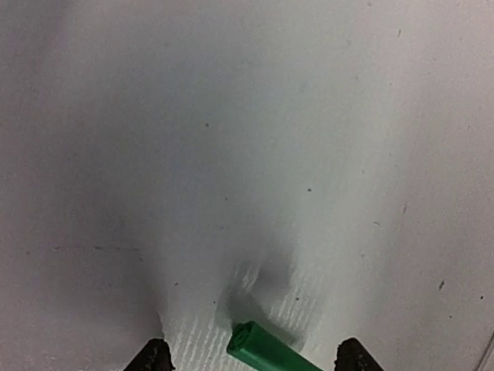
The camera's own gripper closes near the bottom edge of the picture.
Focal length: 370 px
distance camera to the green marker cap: 97 mm
